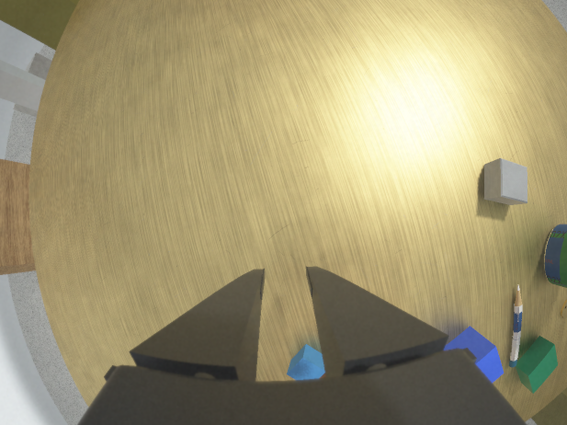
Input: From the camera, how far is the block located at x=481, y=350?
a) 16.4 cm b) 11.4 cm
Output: b
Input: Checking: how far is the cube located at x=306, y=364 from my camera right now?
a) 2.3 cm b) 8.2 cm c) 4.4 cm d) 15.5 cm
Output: d
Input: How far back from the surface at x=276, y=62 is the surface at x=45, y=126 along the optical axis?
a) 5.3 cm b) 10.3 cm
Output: b
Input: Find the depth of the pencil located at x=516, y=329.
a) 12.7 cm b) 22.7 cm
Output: a
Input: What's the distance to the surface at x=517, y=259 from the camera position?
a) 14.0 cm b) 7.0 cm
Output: a
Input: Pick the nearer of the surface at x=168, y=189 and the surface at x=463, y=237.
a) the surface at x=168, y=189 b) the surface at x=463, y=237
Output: b
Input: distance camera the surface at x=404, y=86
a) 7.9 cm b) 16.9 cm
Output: b
